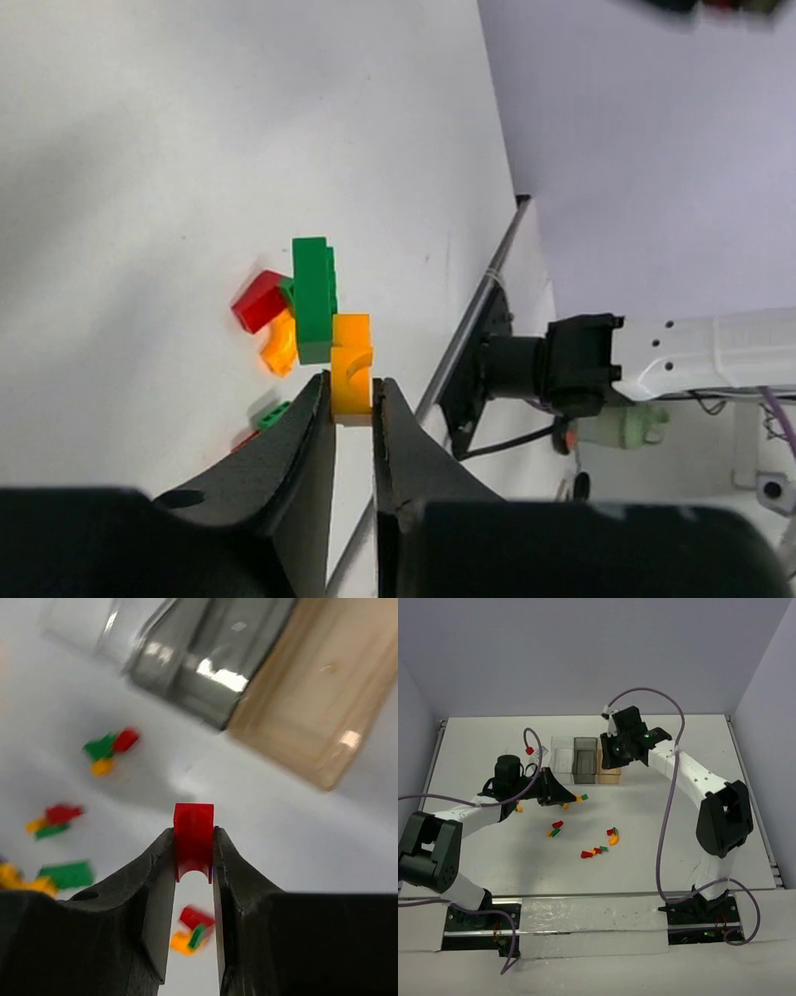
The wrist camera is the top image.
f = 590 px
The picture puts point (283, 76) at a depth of 34.4 cm.
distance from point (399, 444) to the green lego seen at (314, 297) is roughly 6.7 cm
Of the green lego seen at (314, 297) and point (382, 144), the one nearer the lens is the green lego seen at (314, 297).
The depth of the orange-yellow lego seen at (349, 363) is 14.1 cm.
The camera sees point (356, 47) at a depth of 41.6 cm.
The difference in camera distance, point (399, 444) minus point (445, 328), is -45.5 cm.
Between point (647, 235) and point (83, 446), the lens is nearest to point (83, 446).
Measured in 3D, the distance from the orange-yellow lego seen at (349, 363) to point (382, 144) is 33.3 cm.
